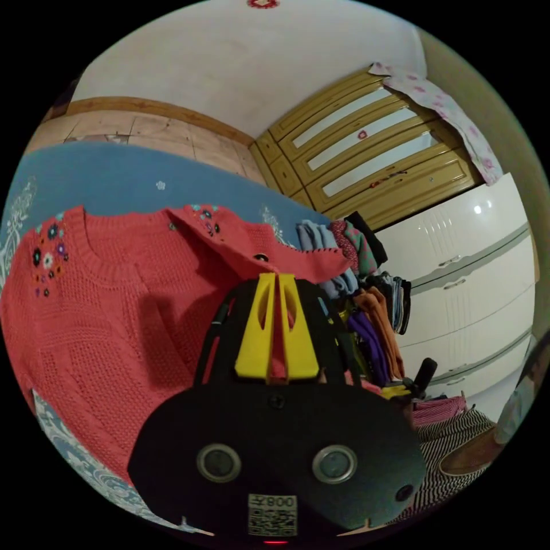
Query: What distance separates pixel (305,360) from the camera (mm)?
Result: 65
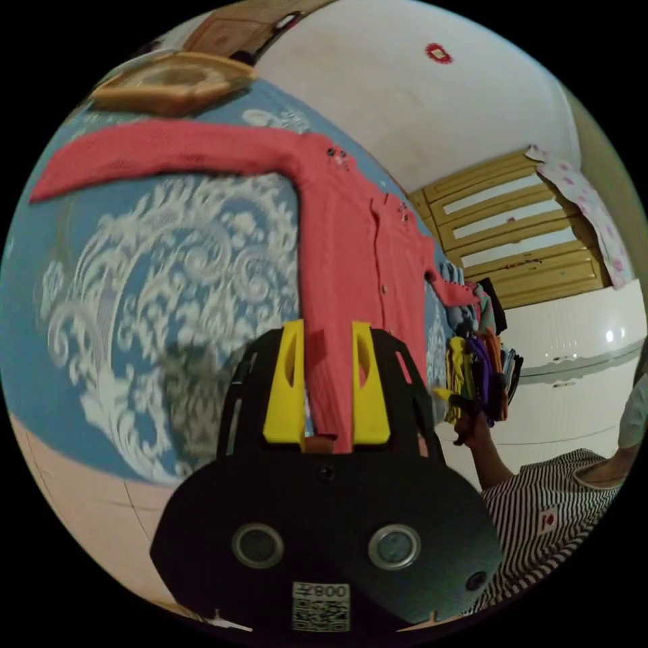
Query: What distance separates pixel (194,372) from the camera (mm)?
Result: 179
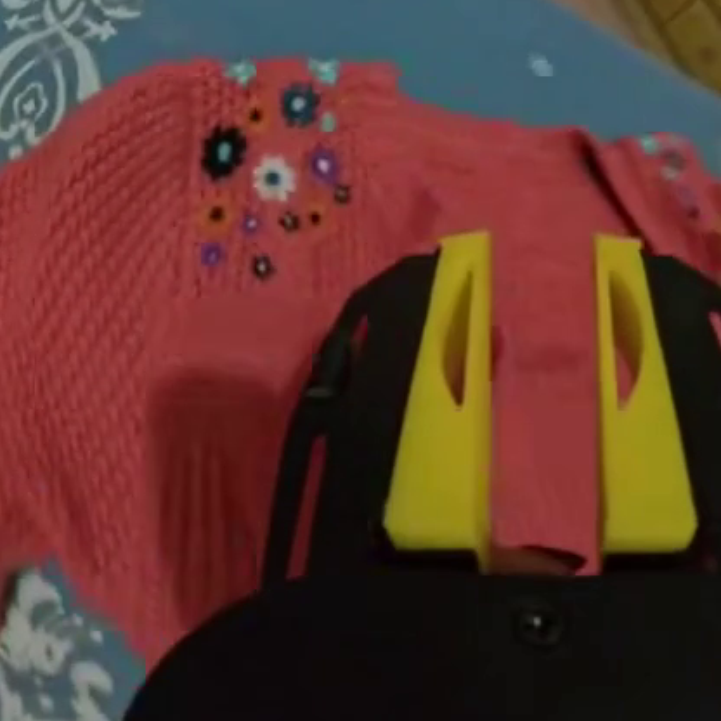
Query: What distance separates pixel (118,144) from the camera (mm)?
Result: 202
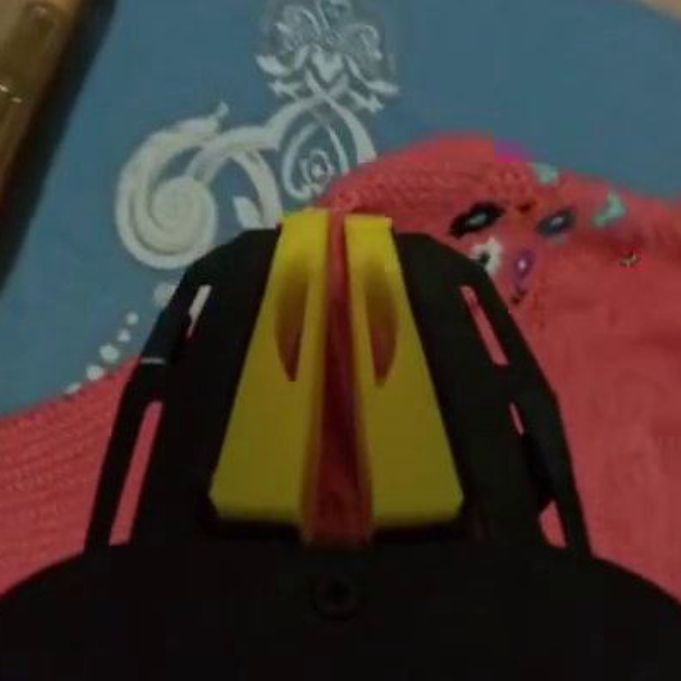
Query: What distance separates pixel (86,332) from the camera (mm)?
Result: 251
